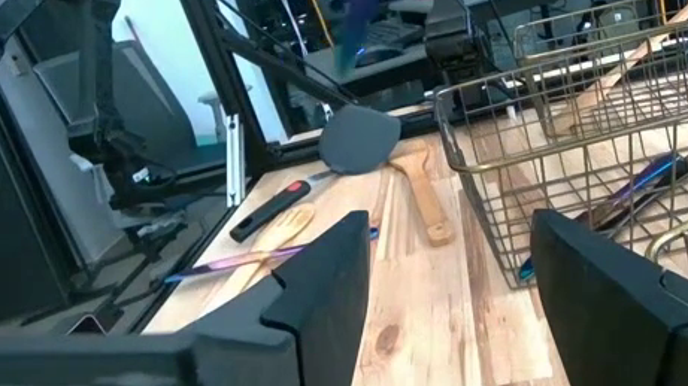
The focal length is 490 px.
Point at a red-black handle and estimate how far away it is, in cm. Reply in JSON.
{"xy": [281, 201], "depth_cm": 60.7}
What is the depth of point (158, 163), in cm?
90.4
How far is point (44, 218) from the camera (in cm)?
244.4
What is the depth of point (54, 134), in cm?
260.1
